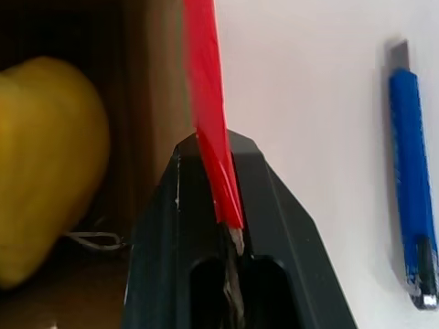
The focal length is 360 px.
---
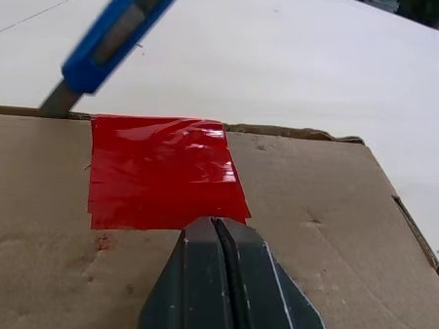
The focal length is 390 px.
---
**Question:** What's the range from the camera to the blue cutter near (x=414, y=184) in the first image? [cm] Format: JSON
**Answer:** {"result_cm": 18}

